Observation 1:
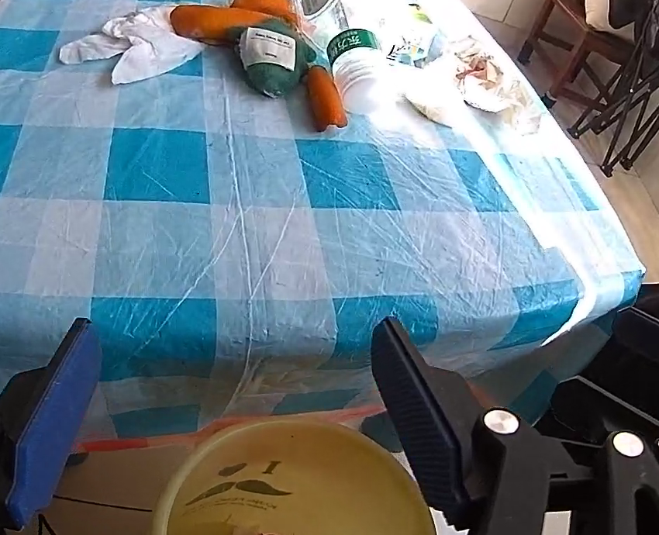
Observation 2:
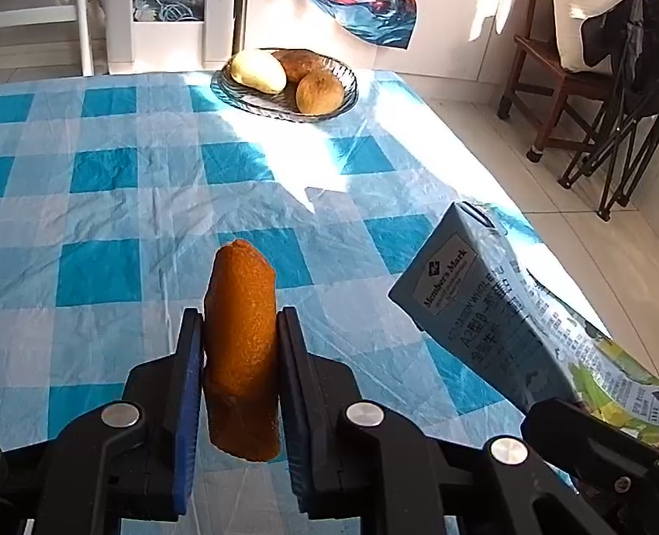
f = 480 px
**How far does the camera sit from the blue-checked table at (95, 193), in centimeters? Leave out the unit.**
32

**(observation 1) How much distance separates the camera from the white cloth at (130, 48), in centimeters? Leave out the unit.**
27

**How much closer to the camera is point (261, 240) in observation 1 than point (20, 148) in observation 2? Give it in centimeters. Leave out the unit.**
11

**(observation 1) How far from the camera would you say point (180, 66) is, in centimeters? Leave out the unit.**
29

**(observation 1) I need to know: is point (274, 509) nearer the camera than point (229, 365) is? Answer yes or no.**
no

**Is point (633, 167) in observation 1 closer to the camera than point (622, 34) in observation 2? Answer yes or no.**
no

